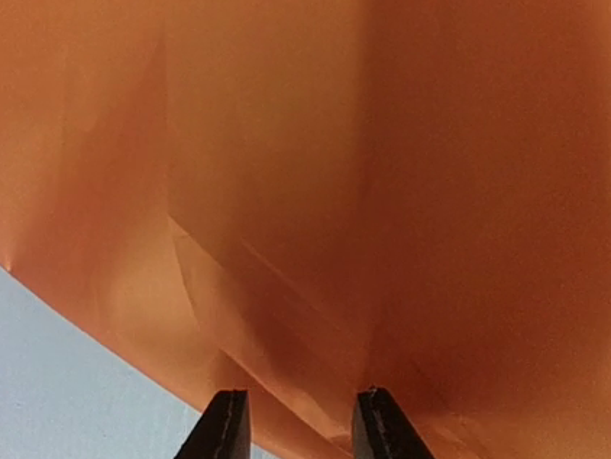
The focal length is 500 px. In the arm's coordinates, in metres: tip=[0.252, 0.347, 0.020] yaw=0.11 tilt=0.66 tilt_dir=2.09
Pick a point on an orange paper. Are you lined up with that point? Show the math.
Orange paper: pixel (327, 104)
Going straight down, the gripper lands at: (333, 381)
Gap right in the image ≈ 0.000 m
Gap up in the image ≈ 0.066 m
Image right, in the arm's axes = (cos(yaw), sin(yaw)) = (cos(0.11), sin(0.11)) = (0.994, 0.110)
Image up, in the arm's axes = (-sin(yaw), cos(yaw)) = (-0.110, 0.994)
Move = gap right × image right + gap up × image up = 0.000 × (0.994, 0.110) + 0.066 × (-0.110, 0.994) = (-0.007, 0.066) m
Target = tip + move = (0.252, 0.347) + (-0.007, 0.066) = (0.245, 0.413) m
Length of the move = √((-0.007)² + 0.066²) = 0.066 m
Lined up (within 0.02 m)? 0.066 ≥ 0.02, so no
